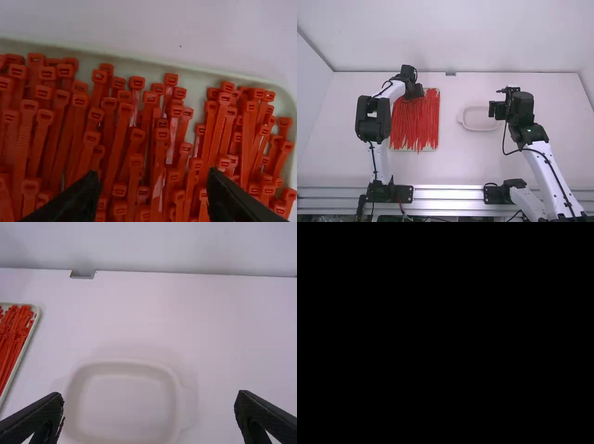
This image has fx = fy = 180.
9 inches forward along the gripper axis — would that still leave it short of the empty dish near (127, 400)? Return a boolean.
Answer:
false
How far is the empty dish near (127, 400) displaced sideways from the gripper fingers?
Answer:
left 1.5 inches
